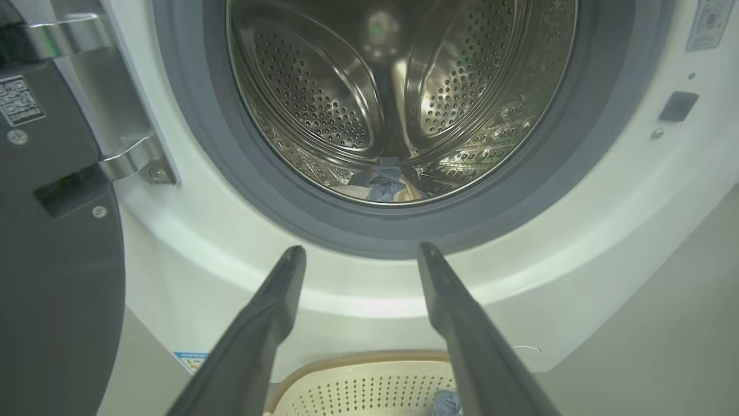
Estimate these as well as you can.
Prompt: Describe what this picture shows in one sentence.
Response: Two dark gripper fingers point towards an open front-loading washing machine with a few pieces of fabric in its metal drum, and a cream-coloured perforated basket sits below it.

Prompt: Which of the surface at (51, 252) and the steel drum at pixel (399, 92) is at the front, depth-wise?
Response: The surface at (51, 252).

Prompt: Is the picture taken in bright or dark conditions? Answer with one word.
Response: Bright

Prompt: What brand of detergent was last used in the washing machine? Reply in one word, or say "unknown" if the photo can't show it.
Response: Unknown

